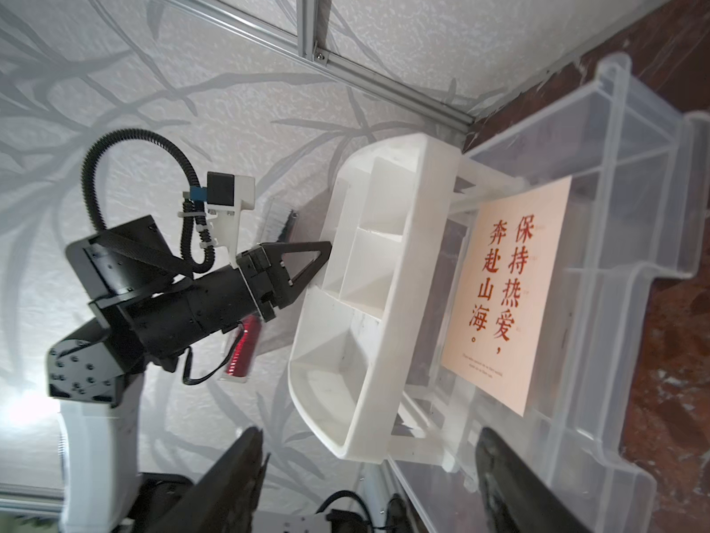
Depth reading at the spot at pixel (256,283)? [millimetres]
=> 300mm
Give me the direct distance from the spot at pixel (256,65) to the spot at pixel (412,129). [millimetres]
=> 369mm
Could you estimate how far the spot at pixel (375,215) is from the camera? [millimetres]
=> 263mm
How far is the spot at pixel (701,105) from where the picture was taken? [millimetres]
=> 237mm
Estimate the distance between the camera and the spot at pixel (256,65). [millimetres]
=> 651mm
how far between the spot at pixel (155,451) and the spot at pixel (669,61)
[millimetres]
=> 1056mm
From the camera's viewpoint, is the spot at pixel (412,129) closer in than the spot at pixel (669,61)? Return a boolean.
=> false
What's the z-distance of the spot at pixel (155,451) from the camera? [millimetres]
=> 715mm
